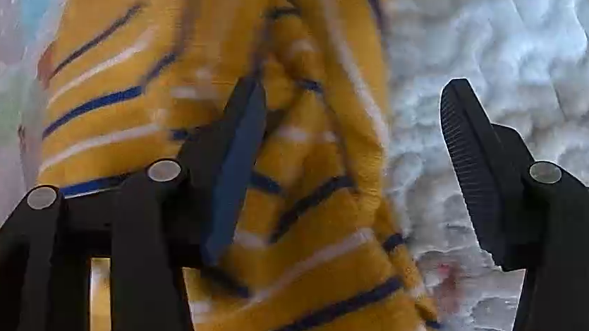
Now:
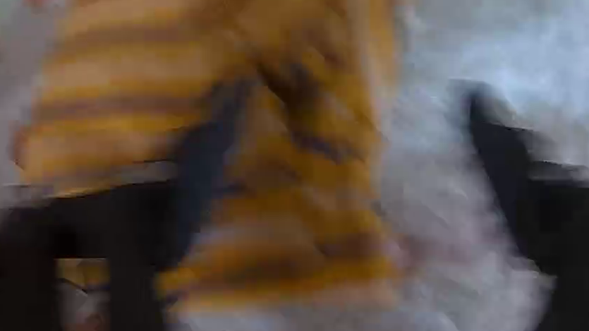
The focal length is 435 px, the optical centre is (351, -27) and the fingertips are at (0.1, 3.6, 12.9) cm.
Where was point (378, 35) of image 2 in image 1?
[356, 34]
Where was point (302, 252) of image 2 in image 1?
[320, 303]
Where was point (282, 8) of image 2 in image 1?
[247, 31]
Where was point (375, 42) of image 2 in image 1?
[353, 44]
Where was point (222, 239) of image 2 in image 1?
[239, 298]
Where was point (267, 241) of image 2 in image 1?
[282, 295]
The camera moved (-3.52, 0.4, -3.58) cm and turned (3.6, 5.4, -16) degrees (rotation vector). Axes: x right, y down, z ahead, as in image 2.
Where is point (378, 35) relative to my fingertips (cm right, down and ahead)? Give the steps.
In image 1: (356, 34)
Lens distortion: small
Without the rotation = (356, 34) rotated by (-3.6, -5.4, 16) degrees = (294, 55)
Disparity in x = 294 - 378 = -84 px
Pixels from centre = 294 - 351 = -57 px
Depth = (focal length × move right - pixels from centre × move ahead) / disparity = (435 × (-3.52) - (-57) × (-3.58)) / (-84) = (-1531.2 - 204.06) / (-84) = -1735.26 / (-84) = 20.7 cm
Right of the camera = (x - centre x) × depth / focal length = (378 - 351) × 20.7 / 435 = 1.3 cm
Down from the camera = (y - centre y) × depth / focal length = (35 - (-27)) × 20.7 / 435 = 3.0 cm
From the fingertips = (right, down, depth) - fingertips = (1.3, 3.0, 20.7) - (0.1, 3.6, 12.9) = (1.2, -0.6, 7.8) cm
Between the fingers? no
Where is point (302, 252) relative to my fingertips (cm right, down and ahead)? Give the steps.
In image 1: (320, 303)
Lens distortion: too large to triangulate
Estimated depth ≈ 15.2 cm
Right of the camera ≈ -2.0 cm
Down from the camera ≈ 11.5 cm
From the fingertips = (right, down, depth) - fingertips = (-2.0, 11.5, 15.2) - (0.1, 3.6, 12.9) = (-2.1, 7.9, 2.3) cm
Between the fingers? no
